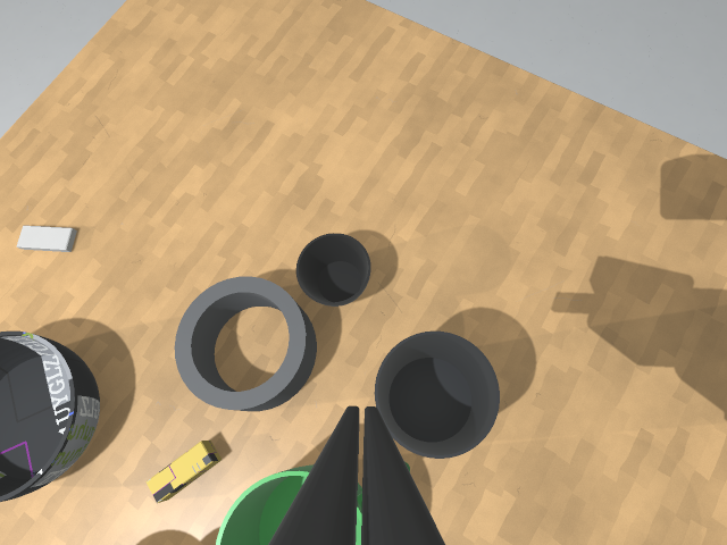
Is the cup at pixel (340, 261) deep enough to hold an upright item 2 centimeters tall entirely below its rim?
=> yes
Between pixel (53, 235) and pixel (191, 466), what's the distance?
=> 25 centimeters
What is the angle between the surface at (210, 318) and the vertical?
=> 0 deg
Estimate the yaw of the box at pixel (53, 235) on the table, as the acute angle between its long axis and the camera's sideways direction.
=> 5 deg
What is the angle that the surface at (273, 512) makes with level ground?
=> 0 deg
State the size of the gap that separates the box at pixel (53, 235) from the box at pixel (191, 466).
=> 22 centimeters
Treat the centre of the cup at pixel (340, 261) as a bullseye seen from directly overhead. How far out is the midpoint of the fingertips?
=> 13 centimeters
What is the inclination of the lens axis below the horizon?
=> 72 deg
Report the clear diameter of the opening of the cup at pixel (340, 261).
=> 6 centimeters
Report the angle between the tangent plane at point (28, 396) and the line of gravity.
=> 90 deg
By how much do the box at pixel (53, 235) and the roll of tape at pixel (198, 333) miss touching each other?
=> 16 centimeters
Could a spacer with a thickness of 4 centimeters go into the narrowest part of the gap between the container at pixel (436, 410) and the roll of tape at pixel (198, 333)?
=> yes
